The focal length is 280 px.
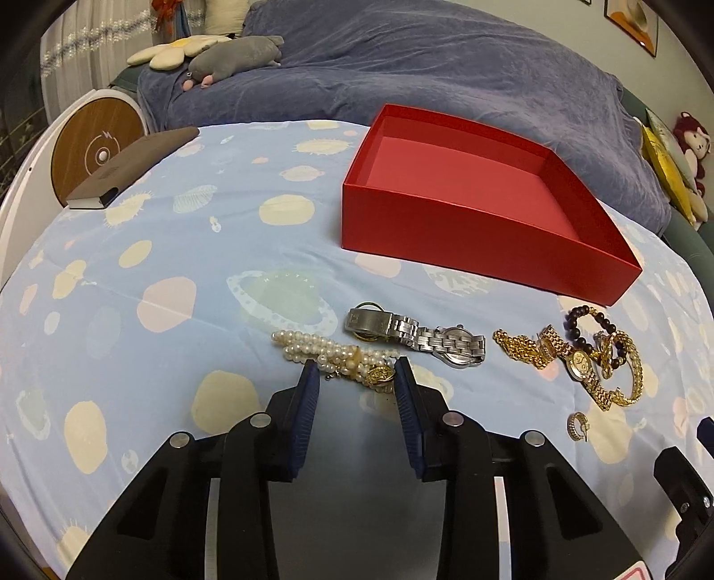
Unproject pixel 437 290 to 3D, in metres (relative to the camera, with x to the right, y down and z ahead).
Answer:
(0.048, -0.006, 0.166)

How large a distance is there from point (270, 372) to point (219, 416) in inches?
1.34

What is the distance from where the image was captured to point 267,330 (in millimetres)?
141

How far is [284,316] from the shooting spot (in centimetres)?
14.7

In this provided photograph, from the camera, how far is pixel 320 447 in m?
0.11

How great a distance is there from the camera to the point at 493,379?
0.13 meters

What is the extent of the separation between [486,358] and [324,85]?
0.87 meters

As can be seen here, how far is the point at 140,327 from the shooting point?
5.22 inches

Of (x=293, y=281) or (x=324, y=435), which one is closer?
(x=324, y=435)

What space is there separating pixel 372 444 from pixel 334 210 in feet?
0.55

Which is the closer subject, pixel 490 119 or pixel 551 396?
pixel 551 396

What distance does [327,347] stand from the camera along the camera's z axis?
13.2cm

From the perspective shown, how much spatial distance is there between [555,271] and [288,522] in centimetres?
21.4

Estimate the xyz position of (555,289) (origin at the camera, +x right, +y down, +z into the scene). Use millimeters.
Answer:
(148, -8, 170)

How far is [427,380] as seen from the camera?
130 millimetres

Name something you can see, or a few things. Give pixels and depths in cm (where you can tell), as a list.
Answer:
- gold watch (580,368): 13.0 cm
- gold chain (520,350)
- brown notebook (130,167)
- pearl bracelet (313,347)
- silver watch (429,341): 13.9 cm
- round wooden disc (96,147)

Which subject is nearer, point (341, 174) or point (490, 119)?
point (341, 174)

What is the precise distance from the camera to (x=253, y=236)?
0.18m
